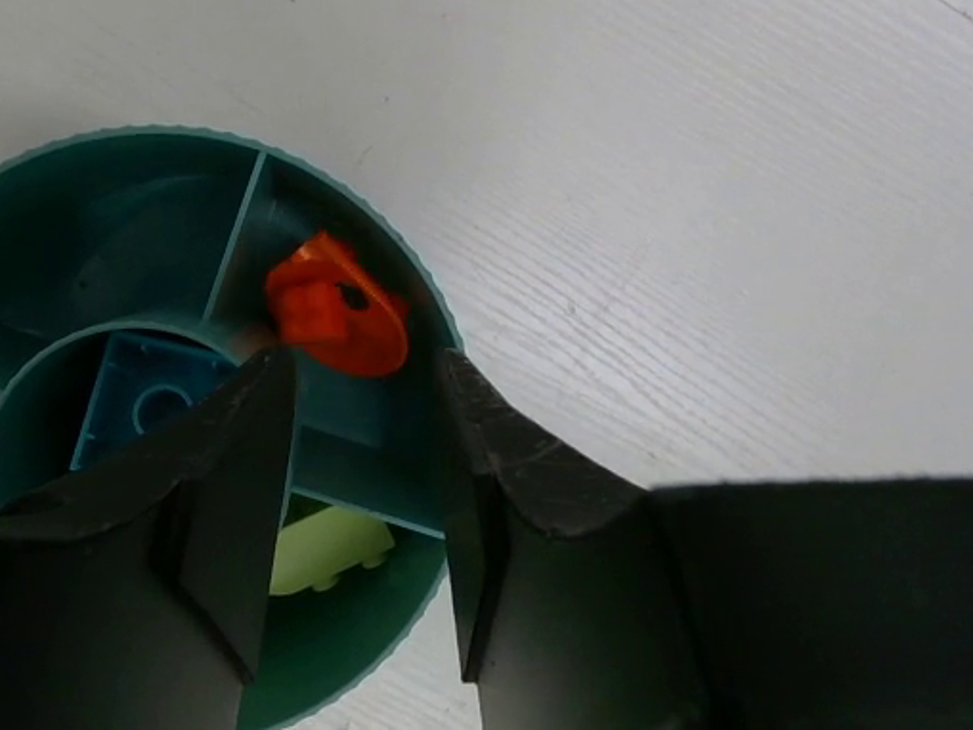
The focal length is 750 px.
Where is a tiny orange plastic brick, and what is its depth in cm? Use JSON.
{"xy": [331, 310], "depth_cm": 19.8}
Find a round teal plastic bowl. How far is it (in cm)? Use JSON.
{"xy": [148, 232], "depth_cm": 24.5}
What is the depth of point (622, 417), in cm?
28.0
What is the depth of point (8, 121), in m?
0.257
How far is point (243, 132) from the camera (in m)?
0.265
